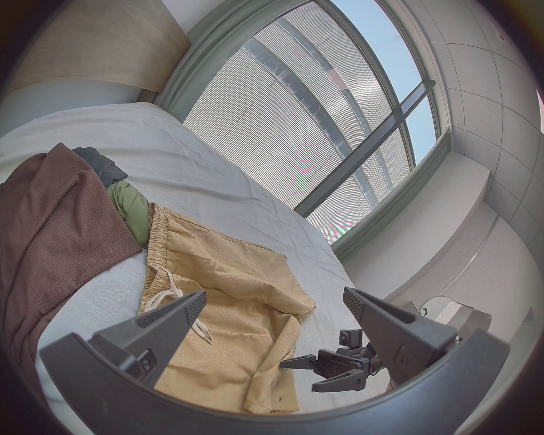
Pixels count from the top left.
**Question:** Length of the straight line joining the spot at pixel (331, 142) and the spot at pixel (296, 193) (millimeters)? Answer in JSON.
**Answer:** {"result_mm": 613}

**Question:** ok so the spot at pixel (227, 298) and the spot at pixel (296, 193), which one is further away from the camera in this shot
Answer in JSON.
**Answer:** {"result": "spot at pixel (296, 193)"}

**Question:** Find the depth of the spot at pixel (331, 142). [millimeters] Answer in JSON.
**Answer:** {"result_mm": 1222}

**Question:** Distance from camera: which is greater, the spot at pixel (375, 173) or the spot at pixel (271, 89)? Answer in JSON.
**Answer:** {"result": "spot at pixel (375, 173)"}

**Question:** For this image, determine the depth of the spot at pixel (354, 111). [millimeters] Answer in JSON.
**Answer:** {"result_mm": 1070}

